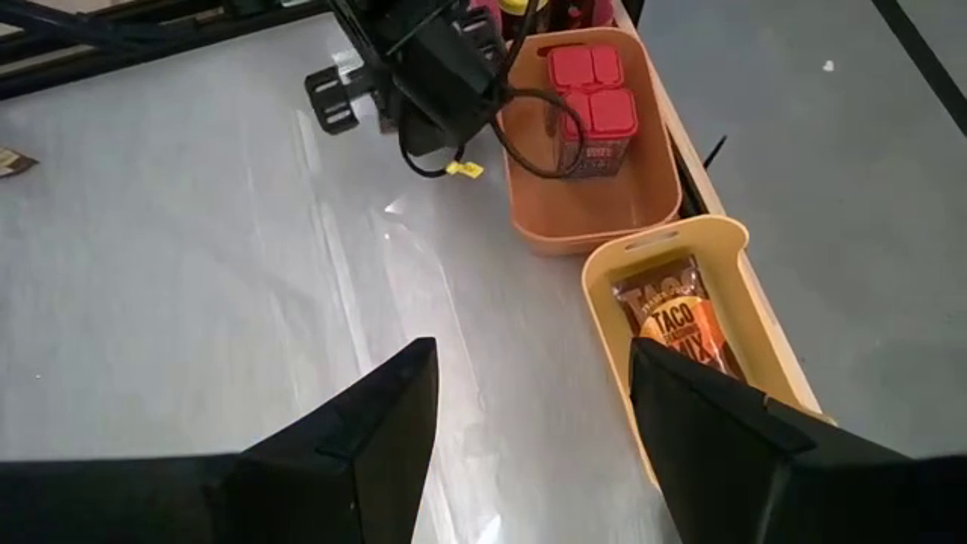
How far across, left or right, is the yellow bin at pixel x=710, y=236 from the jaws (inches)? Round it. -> 7 inches to the right.
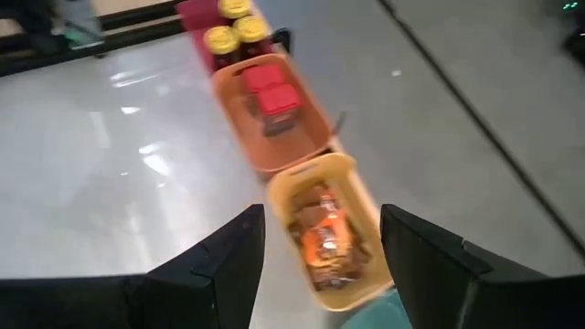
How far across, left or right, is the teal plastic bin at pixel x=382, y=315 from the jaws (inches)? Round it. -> 5 inches to the right.
